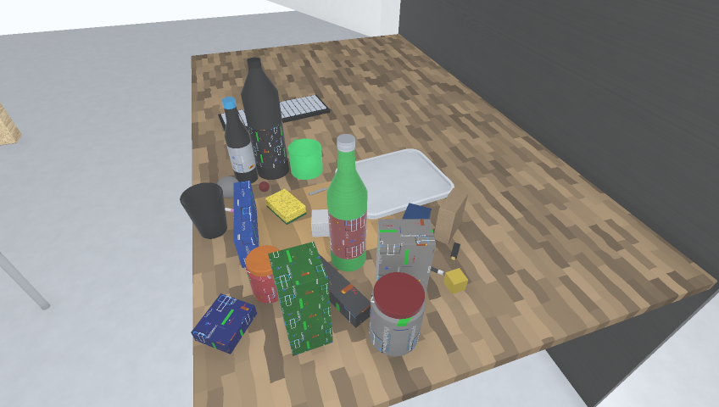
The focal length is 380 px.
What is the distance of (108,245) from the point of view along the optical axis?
5.677 feet

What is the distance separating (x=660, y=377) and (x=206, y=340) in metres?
1.491

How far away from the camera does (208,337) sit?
2.120 feet

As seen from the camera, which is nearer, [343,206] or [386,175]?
[343,206]

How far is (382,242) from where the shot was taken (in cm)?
62.9

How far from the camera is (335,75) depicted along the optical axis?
1555mm

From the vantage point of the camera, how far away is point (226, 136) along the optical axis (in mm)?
921

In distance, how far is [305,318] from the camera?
1.945ft

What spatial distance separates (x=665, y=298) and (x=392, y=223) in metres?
0.576

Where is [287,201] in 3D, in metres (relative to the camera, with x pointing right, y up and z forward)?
(-0.175, 0.005, 0.916)

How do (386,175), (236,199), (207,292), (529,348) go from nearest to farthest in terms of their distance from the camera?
(529,348) → (207,292) → (236,199) → (386,175)

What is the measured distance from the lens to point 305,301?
0.565m

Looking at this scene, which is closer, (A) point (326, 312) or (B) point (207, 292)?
(A) point (326, 312)

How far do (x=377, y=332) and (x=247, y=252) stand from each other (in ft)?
1.050

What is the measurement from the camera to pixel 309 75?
1.560 m

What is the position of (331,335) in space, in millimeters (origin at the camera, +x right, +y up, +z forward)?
(-49, -230, 654)

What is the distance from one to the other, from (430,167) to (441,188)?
0.318 feet
